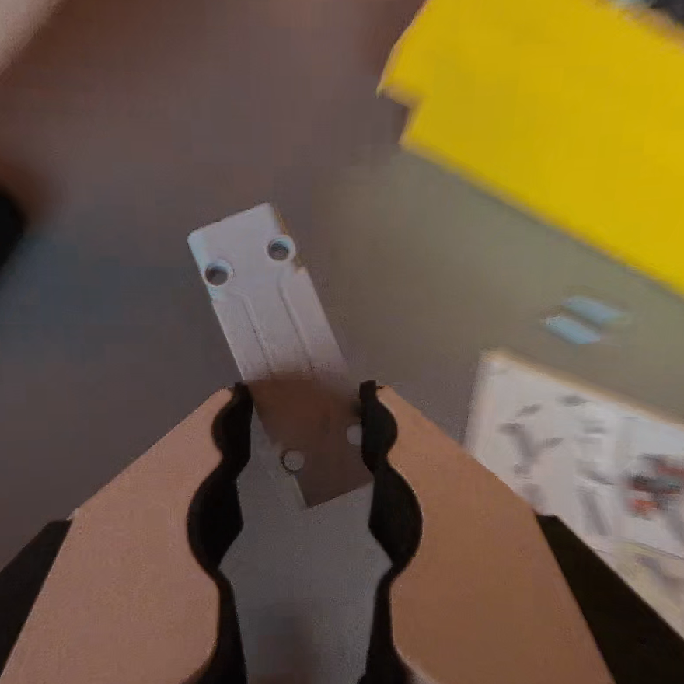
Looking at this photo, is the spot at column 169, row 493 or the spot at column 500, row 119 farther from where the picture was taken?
spot at column 500, row 119
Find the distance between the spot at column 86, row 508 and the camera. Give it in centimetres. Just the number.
9.1
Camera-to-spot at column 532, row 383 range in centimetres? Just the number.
28.9
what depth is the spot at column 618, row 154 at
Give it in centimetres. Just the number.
29.0
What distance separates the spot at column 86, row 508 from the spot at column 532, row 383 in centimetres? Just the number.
23.4
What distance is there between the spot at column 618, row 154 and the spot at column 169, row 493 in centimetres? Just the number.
26.2
